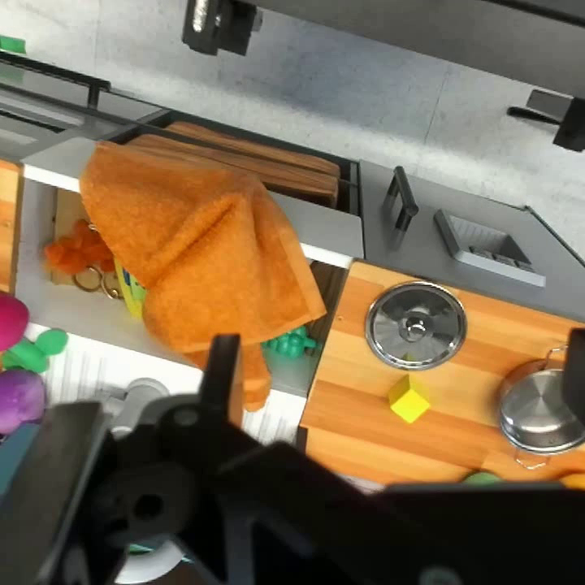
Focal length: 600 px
> Does the silver lid seen at (414, 318) measure less than 5 centimetres from side to side?
no
> How far away from the viewer does the orange towel seen at (191, 222) sit? A rough figure will do. Spell it out.
fifty-five centimetres
